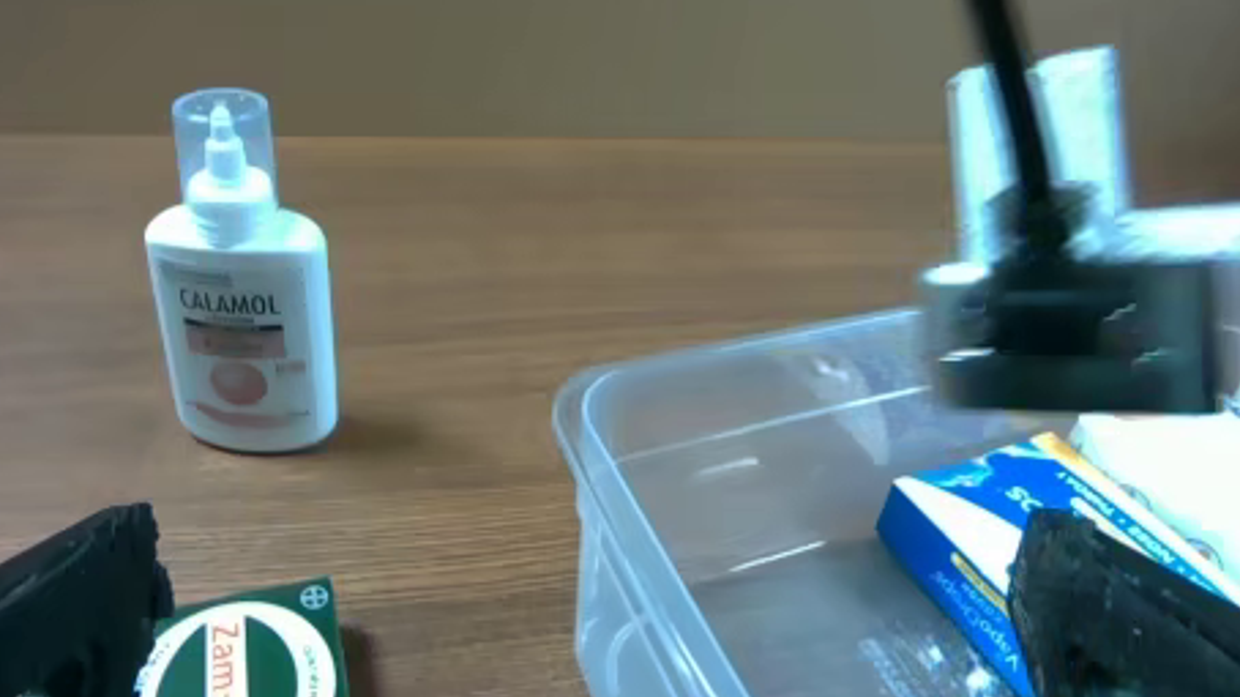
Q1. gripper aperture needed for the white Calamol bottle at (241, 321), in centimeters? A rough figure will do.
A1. ~6 cm.

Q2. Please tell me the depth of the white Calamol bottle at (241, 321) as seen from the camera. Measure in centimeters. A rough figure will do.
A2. ~31 cm.

